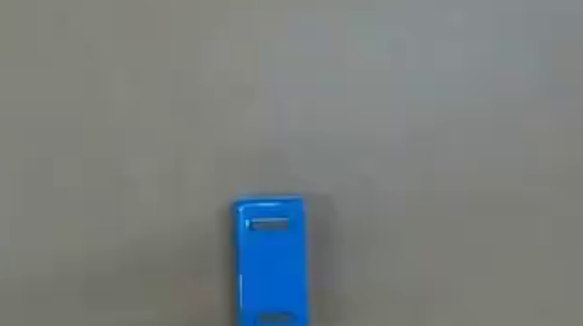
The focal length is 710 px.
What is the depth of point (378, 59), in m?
0.55
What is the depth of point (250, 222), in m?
0.53
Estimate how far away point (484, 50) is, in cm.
55.1
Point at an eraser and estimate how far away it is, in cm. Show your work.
Position in the image: (272, 266)
Endpoints: (236, 270), (309, 267)
Apparent size = √((309 - 236)² + (270 - 267)²) = 73 px
Real size ≈ 5.5 cm
Distance = focal length · real size / apparent size = 710 · 5.5 / 73 = 53.5 cm
